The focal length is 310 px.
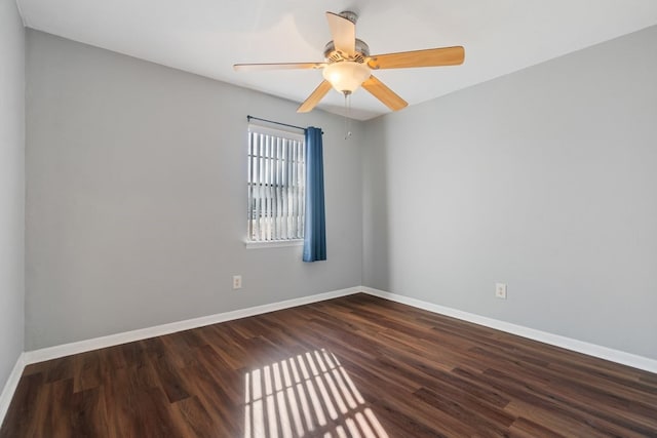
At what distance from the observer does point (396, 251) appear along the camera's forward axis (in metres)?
3.70

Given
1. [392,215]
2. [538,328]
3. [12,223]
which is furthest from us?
[392,215]

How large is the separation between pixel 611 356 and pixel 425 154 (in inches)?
90.2

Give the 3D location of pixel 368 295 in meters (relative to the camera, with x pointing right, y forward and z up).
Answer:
(0.51, 3.94, -0.99)

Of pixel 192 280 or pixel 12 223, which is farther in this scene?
pixel 192 280

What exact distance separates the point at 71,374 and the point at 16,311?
51 centimetres

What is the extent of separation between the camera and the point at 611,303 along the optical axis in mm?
2195

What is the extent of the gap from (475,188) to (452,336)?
55.4 inches

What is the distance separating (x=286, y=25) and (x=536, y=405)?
2.73m

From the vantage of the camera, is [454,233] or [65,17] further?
[454,233]

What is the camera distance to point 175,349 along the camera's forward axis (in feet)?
7.61

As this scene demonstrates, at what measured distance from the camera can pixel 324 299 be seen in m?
3.74

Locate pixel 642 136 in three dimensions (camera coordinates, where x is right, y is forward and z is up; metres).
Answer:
(2.13, 2.08, 0.56)

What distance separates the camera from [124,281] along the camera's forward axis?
7.95 ft

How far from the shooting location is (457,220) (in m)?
3.12

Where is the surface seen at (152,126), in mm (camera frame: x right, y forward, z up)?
(-1475, 2559, 774)

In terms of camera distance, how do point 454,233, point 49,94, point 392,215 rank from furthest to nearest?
point 392,215 > point 454,233 > point 49,94

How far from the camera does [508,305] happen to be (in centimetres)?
272

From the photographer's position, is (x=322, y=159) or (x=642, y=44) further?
(x=322, y=159)

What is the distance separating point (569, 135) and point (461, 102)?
1020 mm

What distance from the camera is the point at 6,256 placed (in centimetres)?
164

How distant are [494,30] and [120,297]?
11.1ft

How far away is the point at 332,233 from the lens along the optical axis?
151 inches
